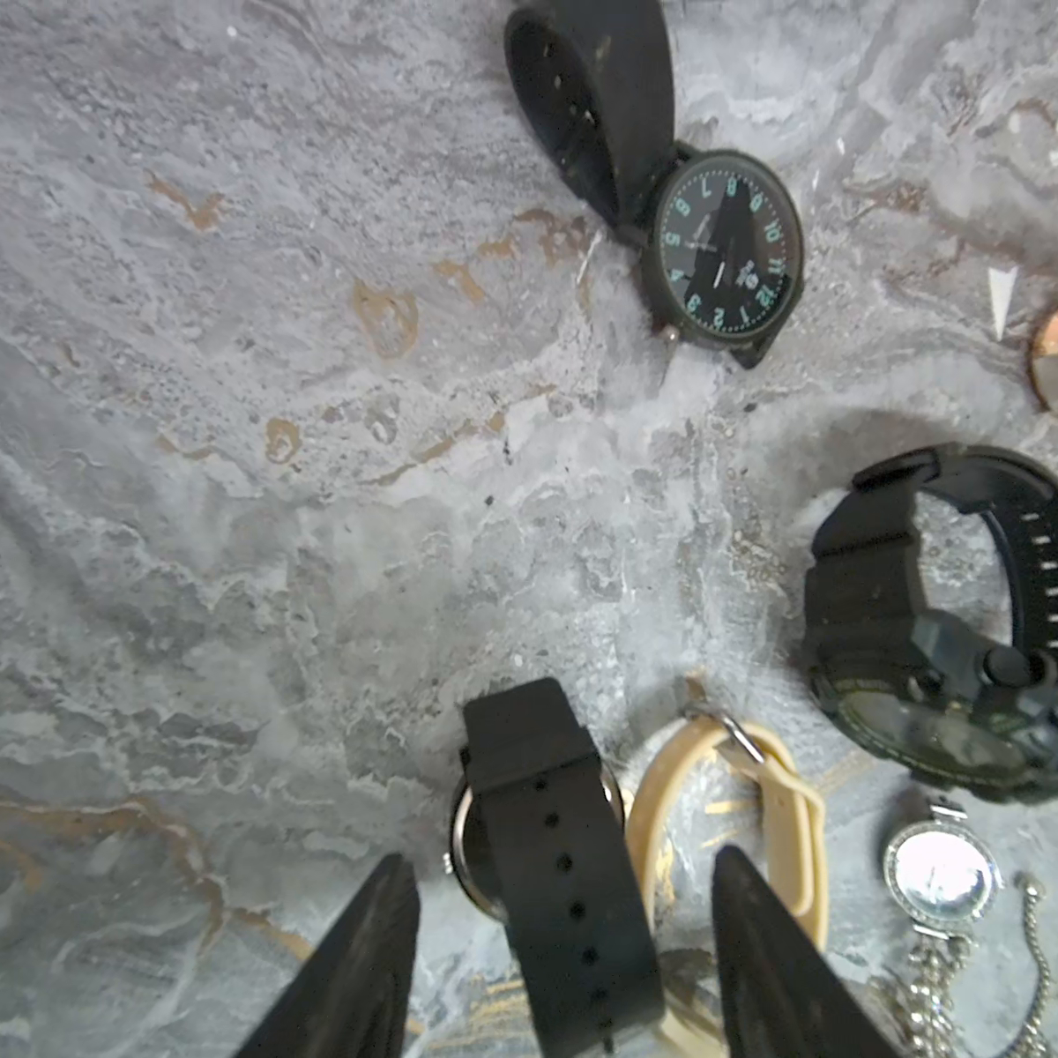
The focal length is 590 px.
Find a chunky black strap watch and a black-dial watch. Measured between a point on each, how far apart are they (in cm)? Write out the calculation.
Chunky black strap watch: pixel (563, 879), depth ~ 9.0 cm
Black-dial watch: pixel (993, 714), depth ~ 10.9 cm
Difference in the image plane ~ 8.1 cm
Depth difference = 10.9 - 9.0 = 1.9 cm
Straight-line distance = sqrt(difference in the image plane**2 + depth difference**2) = sqrt(8.1**2 + 1.9**2) = 8.3 cm
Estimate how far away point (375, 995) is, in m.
0.073
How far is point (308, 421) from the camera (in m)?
0.125
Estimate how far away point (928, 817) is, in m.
0.161
